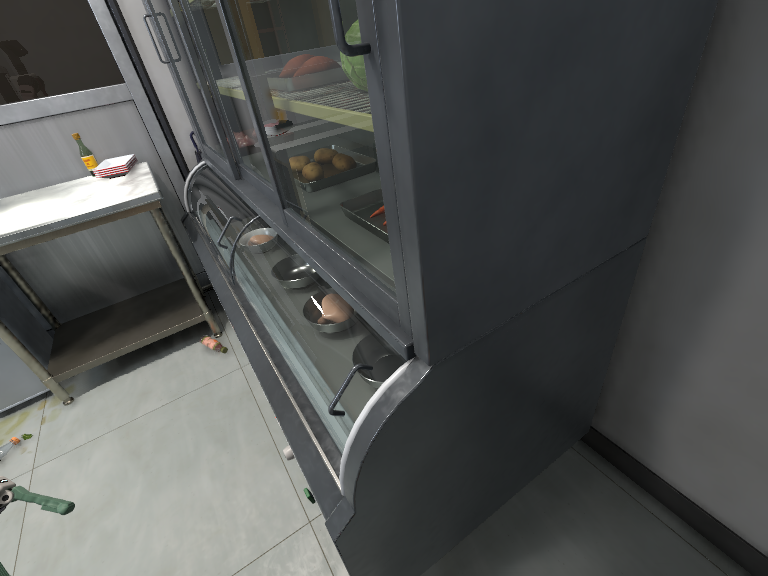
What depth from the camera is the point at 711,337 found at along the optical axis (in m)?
0.80

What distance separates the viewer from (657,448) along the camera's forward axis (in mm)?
1026

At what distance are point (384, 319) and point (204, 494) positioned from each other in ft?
3.60

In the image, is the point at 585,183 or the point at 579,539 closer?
the point at 585,183

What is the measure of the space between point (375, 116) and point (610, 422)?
1153 mm

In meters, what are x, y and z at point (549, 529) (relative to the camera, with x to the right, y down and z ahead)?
(0.466, 0.679, 1.066)

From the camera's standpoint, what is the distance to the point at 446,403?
25.05 inches

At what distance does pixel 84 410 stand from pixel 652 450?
84.83 inches

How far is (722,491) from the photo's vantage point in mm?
915

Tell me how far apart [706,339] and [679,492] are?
501 mm

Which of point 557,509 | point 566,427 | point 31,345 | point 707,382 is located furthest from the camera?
point 31,345

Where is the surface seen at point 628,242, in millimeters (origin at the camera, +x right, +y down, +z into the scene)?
(480, -89, 744)

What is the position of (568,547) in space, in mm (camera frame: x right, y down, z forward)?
(499, 702, 1026)

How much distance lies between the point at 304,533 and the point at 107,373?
1.36 m

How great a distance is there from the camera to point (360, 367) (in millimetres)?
643

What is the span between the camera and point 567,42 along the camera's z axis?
434 mm

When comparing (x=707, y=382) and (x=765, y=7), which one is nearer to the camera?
(x=765, y=7)

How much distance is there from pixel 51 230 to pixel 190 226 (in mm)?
560

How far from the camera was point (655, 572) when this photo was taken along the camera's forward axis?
3.144 ft

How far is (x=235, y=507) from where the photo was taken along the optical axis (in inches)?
48.52

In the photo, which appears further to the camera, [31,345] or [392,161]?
[31,345]

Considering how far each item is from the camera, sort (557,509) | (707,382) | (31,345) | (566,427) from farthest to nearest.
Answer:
(31,345) → (557,509) → (566,427) → (707,382)

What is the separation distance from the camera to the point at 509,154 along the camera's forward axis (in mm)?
462
